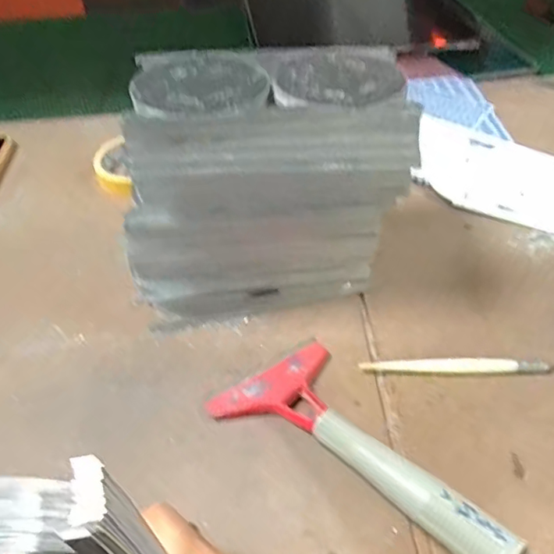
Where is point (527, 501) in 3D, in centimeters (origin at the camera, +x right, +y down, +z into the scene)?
(15.5, 13.9, 34.8)

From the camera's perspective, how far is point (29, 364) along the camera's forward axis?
0.442m

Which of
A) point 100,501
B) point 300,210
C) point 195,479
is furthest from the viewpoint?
point 300,210

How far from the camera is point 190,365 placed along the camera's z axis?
16.91 inches

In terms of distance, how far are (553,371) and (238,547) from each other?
0.255 meters

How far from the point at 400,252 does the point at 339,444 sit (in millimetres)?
205

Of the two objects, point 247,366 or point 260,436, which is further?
point 247,366

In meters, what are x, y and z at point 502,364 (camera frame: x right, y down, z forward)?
(0.166, 0.065, 0.414)

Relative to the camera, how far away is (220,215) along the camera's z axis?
0.419 metres

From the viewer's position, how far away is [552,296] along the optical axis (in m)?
0.467

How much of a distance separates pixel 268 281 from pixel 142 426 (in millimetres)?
154

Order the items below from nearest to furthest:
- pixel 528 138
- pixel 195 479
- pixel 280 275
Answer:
pixel 195 479, pixel 280 275, pixel 528 138

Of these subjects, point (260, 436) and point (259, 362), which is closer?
point (260, 436)

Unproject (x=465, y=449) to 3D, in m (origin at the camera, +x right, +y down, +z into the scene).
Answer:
(0.126, 0.116, 0.377)

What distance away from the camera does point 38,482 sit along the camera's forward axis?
16.7cm

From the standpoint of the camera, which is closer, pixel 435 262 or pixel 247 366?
pixel 247 366

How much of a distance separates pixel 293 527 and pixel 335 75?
302mm

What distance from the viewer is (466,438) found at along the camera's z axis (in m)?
0.382

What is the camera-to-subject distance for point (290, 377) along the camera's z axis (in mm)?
417

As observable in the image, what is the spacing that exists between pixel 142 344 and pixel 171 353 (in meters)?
0.027

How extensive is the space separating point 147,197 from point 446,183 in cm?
31.9

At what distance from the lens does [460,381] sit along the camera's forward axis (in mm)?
411

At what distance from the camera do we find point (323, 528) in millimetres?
340
